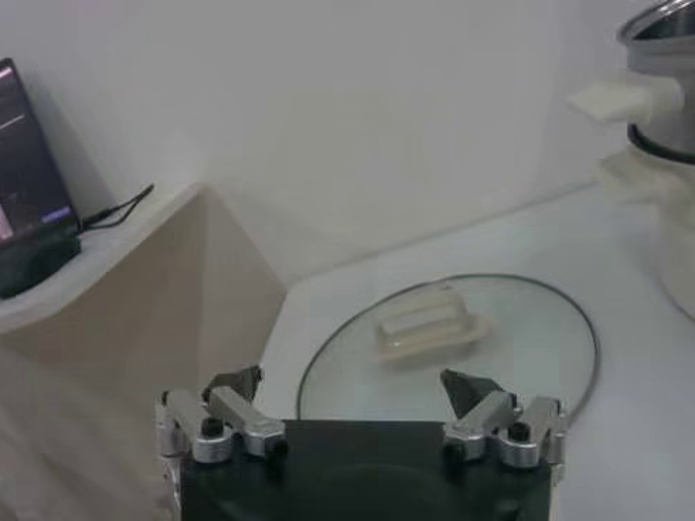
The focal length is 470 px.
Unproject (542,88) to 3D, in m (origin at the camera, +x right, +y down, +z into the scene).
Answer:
(0.242, -0.213, 0.583)

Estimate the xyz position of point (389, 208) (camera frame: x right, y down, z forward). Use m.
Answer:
(0.060, -0.074, 0.673)

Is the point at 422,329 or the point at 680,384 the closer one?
the point at 680,384

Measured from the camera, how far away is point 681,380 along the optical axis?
1.093ft

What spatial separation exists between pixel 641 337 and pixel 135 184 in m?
0.67

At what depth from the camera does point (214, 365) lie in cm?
83.7

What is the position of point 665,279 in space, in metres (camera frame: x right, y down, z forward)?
(0.261, 0.016, 0.386)

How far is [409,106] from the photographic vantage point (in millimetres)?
609

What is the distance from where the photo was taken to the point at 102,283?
30.80 inches

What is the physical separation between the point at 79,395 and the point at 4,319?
0.59 m

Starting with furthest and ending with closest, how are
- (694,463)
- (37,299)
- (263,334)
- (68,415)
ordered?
(68,415), (263,334), (37,299), (694,463)

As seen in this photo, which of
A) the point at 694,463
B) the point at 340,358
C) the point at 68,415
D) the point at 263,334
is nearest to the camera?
the point at 694,463

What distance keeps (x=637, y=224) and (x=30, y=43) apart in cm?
81.0

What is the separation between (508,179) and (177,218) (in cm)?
49.1

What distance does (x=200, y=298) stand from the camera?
0.78 meters

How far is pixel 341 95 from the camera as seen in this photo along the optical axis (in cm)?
61.4

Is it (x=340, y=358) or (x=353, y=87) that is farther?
(x=353, y=87)

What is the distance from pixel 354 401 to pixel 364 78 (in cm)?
40.1

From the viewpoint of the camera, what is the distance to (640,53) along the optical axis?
29.8 centimetres

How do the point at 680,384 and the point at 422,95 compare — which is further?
the point at 422,95

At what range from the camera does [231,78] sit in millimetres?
621

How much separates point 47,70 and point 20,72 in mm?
45

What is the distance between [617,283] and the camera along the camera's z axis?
0.44 m
